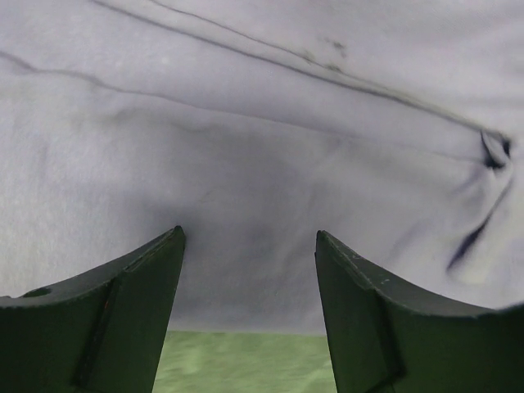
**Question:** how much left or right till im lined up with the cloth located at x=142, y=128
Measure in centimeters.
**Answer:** Left 4.4 centimeters

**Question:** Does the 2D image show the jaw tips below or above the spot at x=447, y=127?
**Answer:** Below

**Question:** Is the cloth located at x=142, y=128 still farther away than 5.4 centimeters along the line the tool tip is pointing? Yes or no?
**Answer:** No

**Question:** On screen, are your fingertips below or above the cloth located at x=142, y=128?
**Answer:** Below

